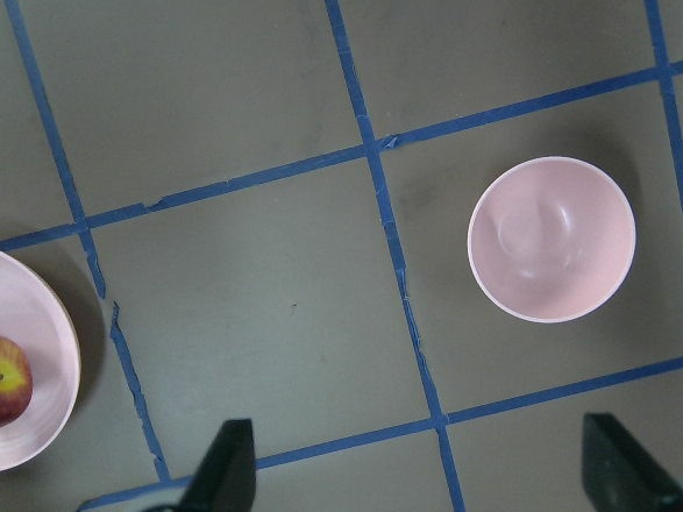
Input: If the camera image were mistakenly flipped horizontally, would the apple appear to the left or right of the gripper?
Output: right
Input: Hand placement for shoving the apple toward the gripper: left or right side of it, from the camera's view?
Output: left
